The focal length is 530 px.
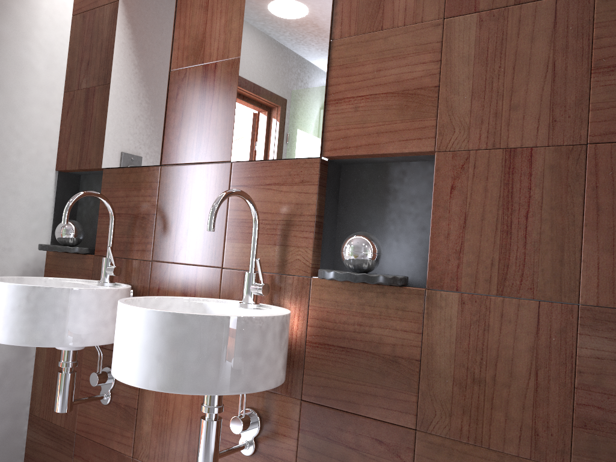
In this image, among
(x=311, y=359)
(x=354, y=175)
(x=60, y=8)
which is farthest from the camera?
(x=60, y=8)

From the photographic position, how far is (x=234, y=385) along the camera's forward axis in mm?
1129

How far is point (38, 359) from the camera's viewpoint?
207 cm

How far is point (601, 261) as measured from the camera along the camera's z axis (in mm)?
1023

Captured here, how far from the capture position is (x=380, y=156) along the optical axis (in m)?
1.35

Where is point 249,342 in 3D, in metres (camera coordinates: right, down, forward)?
(-0.13, 0.24, 1.15)

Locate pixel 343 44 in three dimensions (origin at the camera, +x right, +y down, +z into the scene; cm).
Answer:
(9, -49, 141)

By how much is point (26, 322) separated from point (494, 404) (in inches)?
47.8

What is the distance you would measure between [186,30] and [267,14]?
349mm

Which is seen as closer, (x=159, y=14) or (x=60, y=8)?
(x=159, y=14)

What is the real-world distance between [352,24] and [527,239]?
0.72 m

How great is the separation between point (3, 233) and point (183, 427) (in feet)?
3.34

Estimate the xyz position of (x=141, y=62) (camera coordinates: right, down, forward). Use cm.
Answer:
(-59, -59, 188)

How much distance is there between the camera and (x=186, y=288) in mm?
1653

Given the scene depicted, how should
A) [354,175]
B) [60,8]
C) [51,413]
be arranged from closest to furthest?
[354,175], [51,413], [60,8]

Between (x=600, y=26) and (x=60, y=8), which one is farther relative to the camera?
(x=60, y=8)

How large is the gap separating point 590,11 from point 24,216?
195 centimetres

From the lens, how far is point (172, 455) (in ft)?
5.32

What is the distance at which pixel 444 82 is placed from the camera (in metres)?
1.24

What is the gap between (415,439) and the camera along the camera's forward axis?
1.20 metres

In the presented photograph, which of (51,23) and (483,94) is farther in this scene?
(51,23)

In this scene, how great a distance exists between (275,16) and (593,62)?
0.87m

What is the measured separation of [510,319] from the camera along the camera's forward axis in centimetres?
111
